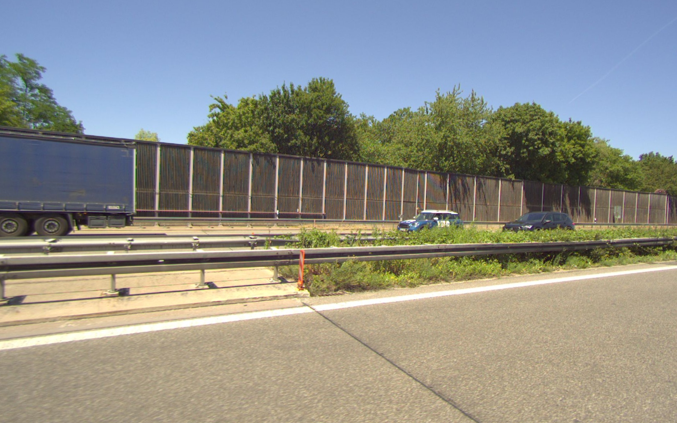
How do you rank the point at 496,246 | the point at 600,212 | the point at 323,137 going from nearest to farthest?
the point at 496,246, the point at 323,137, the point at 600,212

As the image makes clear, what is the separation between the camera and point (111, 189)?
16.5 m

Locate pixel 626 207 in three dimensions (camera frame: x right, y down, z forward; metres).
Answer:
(43.90, -0.66, 57.29)

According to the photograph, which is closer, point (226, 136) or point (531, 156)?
point (226, 136)

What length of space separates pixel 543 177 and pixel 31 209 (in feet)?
159

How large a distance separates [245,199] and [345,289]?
838 inches

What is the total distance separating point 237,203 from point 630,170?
60353 mm

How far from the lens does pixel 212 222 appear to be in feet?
86.2

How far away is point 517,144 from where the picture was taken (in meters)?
43.1

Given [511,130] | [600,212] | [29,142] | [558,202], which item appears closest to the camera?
[29,142]

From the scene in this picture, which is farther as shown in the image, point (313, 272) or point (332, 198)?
point (332, 198)

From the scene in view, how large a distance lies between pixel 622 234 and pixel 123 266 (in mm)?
15837

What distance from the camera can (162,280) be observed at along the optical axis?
6.86 meters

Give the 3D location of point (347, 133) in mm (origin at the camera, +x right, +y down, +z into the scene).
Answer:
(834, -6675, 33878)

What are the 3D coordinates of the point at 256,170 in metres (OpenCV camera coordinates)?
(-5.94, -2.86, 27.65)

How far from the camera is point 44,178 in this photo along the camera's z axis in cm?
1538

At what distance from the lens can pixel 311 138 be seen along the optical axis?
96.2 ft

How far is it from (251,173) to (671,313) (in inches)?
977

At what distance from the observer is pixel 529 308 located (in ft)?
19.9

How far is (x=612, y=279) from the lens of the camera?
29.0 ft

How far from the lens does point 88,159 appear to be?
16080 millimetres

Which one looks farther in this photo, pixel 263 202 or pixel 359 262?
pixel 263 202

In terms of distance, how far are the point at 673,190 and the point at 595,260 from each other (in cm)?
7280
